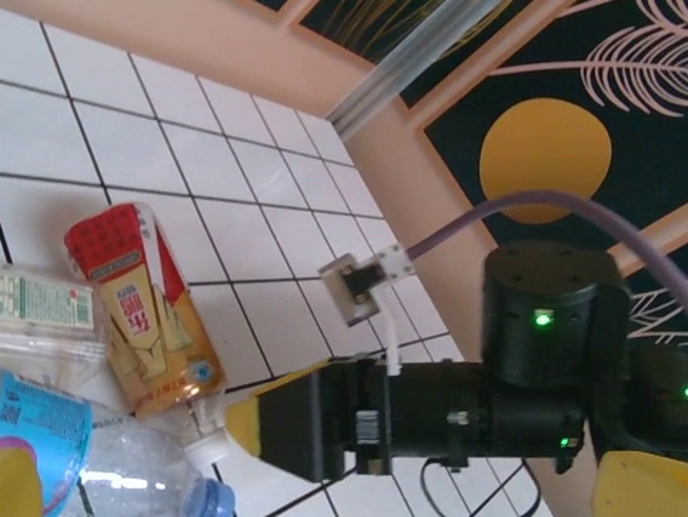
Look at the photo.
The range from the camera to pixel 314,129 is 0.88 metres.
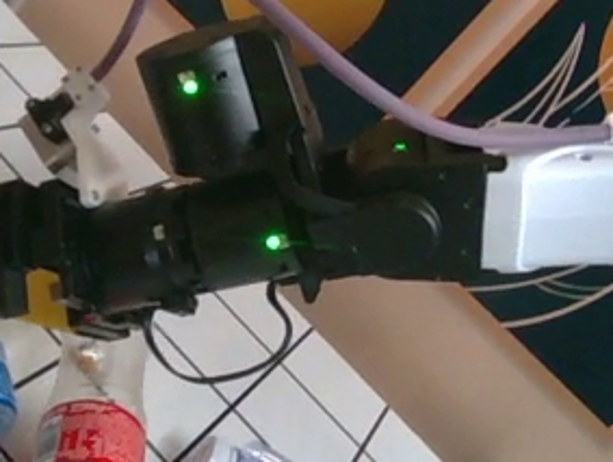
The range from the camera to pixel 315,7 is 0.83 metres.
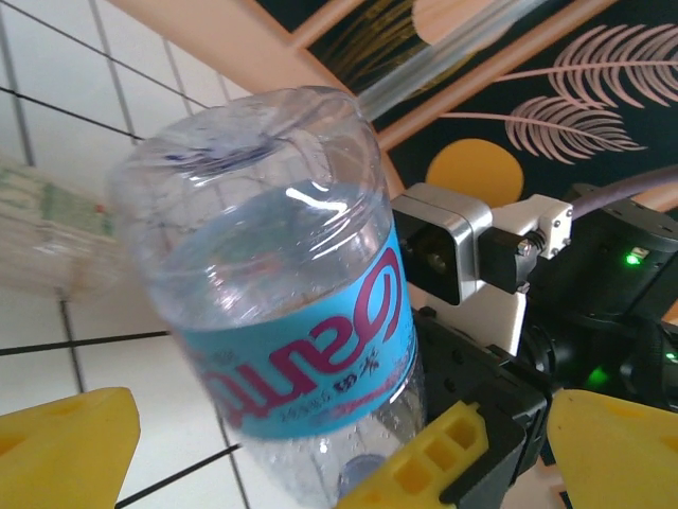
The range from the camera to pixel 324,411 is 0.12 metres.
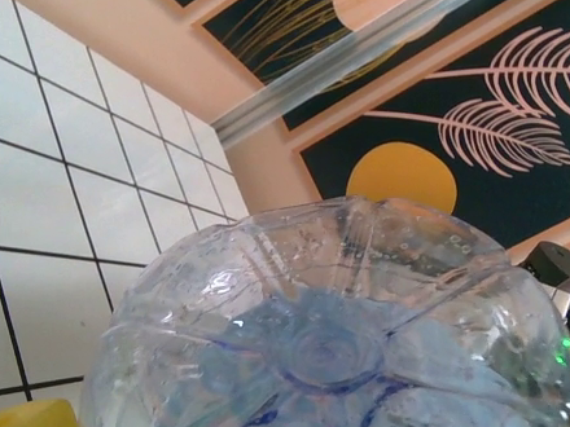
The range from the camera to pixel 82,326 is 0.40 metres.
